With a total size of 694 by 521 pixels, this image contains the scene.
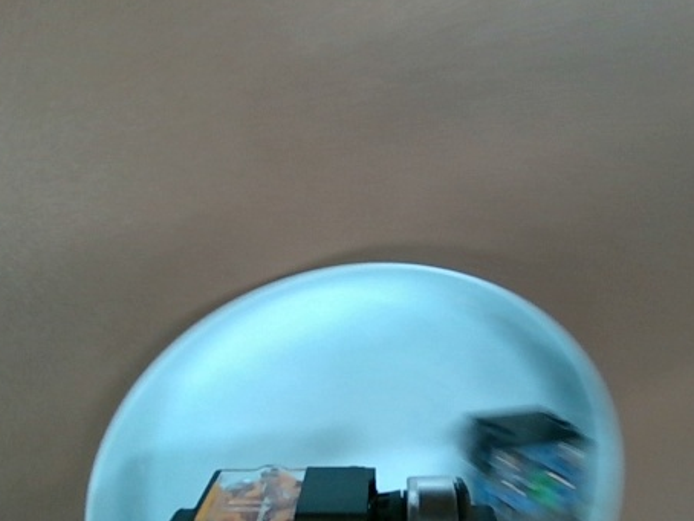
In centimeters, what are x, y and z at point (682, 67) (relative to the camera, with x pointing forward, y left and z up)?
(20.5, -11.7, 6.7)

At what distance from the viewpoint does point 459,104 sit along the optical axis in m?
0.195

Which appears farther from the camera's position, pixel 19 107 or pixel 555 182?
pixel 555 182

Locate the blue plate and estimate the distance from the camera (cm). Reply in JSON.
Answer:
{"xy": [338, 346], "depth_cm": 20.1}

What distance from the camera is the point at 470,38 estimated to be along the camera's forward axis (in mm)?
192

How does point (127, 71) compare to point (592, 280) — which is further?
point (592, 280)

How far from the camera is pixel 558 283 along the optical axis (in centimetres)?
21.4

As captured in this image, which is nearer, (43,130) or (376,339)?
(43,130)

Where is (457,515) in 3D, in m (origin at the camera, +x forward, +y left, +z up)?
(0.133, -0.026, -0.060)

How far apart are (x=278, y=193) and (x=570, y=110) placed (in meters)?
0.103

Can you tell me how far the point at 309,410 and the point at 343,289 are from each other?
0.045 meters

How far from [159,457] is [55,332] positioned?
0.053 metres

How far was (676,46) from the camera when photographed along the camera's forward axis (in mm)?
204

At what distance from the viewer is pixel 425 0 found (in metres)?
0.187

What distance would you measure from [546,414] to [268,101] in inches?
5.78

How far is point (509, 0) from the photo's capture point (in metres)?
0.191

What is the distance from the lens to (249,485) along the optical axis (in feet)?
0.479

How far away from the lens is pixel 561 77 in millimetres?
199
